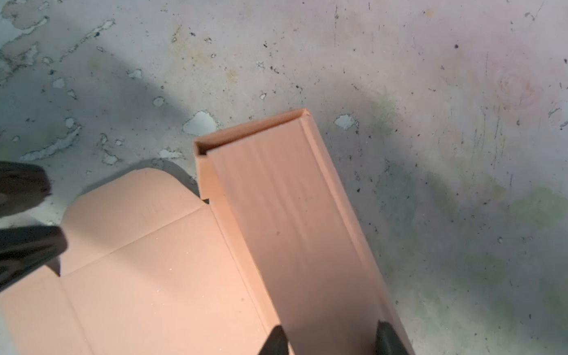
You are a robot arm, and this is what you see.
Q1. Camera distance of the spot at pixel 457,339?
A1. 184 millimeters.

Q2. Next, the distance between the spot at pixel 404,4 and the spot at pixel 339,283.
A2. 208 millimeters.

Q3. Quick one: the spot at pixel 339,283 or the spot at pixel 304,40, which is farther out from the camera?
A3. The spot at pixel 304,40.

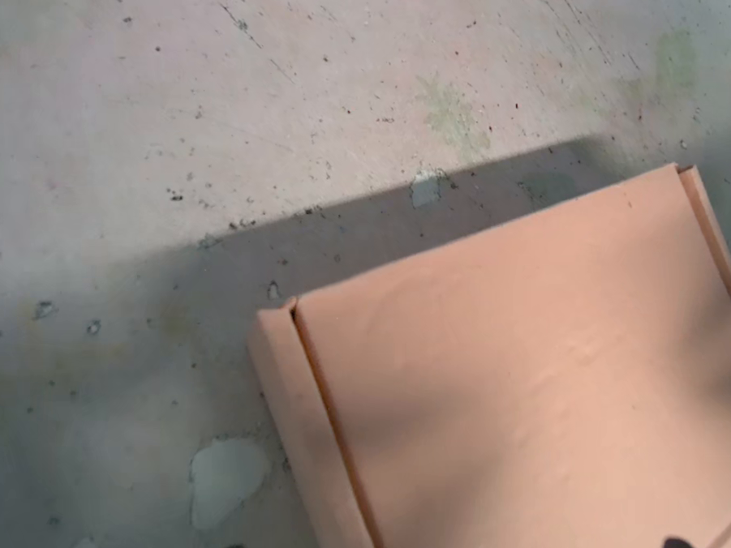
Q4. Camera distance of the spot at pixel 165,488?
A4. 145 millimeters.

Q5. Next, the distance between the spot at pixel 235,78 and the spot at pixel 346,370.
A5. 98 millimeters.

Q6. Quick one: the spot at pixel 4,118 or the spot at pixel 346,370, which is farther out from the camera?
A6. The spot at pixel 4,118.

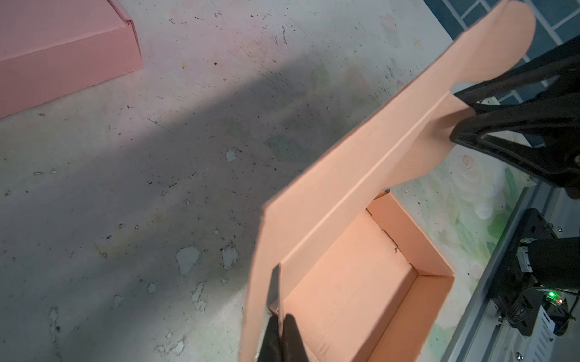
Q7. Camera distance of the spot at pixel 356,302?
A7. 222 millimeters.

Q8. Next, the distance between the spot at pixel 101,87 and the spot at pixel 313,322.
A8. 284 millimeters.

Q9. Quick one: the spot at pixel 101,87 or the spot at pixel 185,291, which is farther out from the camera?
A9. The spot at pixel 101,87.

